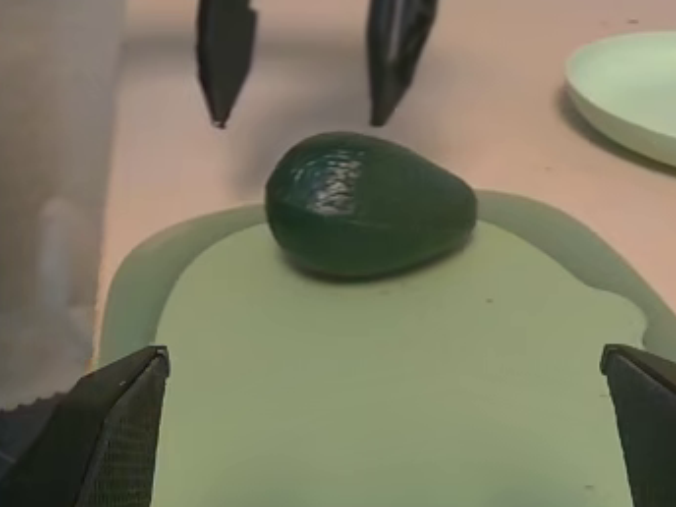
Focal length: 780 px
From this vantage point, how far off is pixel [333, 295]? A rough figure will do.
30 centimetres

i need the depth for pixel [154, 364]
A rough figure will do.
12 centimetres

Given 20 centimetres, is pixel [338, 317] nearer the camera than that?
No

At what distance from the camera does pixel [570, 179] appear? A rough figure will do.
39 centimetres

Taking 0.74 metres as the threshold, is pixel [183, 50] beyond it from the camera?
No

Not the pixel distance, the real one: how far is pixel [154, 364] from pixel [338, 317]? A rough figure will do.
17 centimetres

